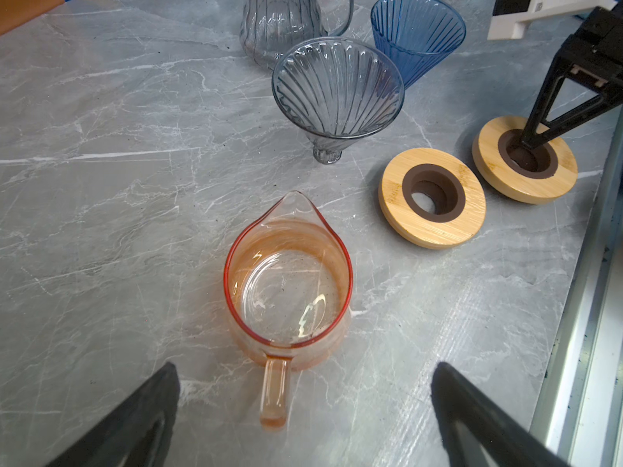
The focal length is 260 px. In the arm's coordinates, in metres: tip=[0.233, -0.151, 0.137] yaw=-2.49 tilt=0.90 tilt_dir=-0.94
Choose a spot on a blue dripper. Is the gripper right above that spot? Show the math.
Blue dripper: pixel (417, 34)
Where the gripper would land: (300, 368)
Offset right in the picture ≈ 0.132 m
Offset up in the picture ≈ 0.321 m
Picture right, in the arm's axes = (cos(yaw), sin(yaw)) = (cos(-2.49), sin(-2.49)) = (-0.795, -0.606)
Picture up, in the arm's axes = (-sin(yaw), cos(yaw)) = (0.606, -0.795)
Move = offset right × picture right + offset up × picture up = 0.132 × (-0.795, -0.606) + 0.321 × (0.606, -0.795) = (0.090, -0.335) m
Target = tip + move = (0.233, -0.151) + (0.090, -0.335) = (0.323, -0.486) m
Length of the move = √(0.090² + (-0.335)²) = 0.347 m
Lined up (within 0.02 m)? 0.347 ≥ 0.02, so no
